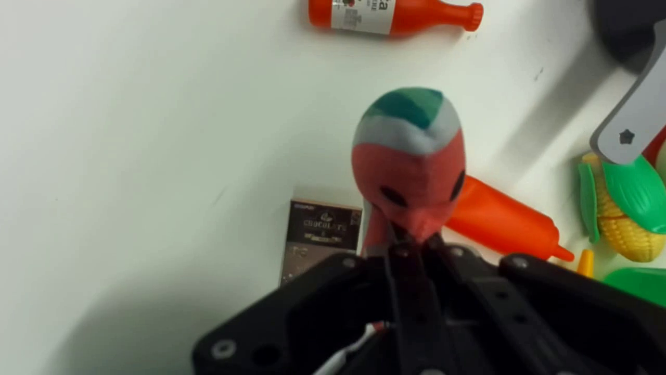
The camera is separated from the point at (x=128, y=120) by 0.268 metres.
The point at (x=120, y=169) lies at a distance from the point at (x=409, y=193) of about 0.222 metres.
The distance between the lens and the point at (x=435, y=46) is 0.266 metres.
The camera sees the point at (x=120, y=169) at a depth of 0.271 metres.
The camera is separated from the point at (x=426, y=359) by 0.074 metres.
